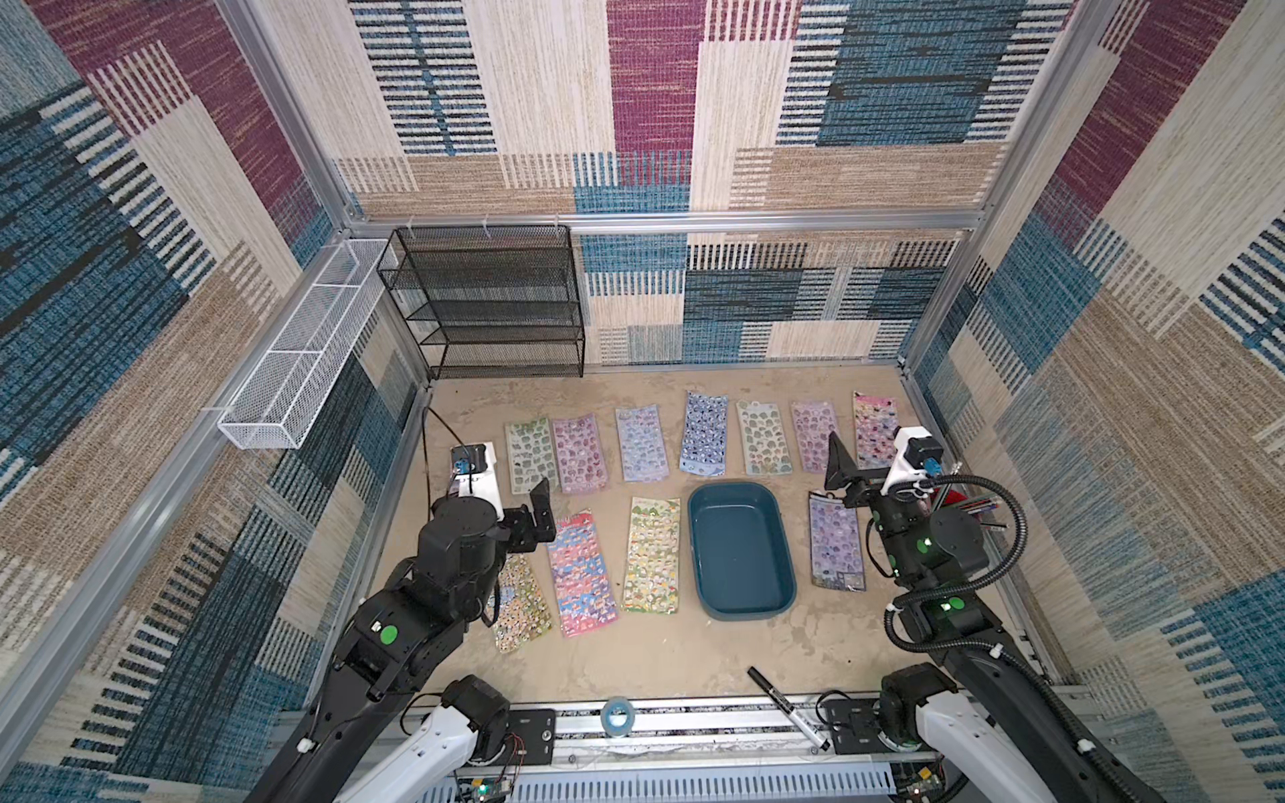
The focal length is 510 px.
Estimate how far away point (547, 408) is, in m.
1.165
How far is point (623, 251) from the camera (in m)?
1.031
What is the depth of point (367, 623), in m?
0.451
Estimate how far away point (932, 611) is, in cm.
57.1
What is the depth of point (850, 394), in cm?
116.2
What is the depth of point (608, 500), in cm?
100.6
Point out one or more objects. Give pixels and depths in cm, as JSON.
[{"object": "black wire mesh shelf", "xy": [477, 300], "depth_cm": 112.0}, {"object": "blue tape roll", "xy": [617, 715], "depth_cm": 78.0}]
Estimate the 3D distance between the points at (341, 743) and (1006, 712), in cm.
61.3
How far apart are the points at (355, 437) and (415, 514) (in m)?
0.190
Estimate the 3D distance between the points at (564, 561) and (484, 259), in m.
0.627
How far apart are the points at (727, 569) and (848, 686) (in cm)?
25.4
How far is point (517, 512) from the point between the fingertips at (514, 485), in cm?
11.1
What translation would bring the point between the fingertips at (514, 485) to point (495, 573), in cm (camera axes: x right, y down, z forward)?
1.9, 7.5, -14.6
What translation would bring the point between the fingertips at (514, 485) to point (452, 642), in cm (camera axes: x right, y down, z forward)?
-0.1, 11.8, -21.4
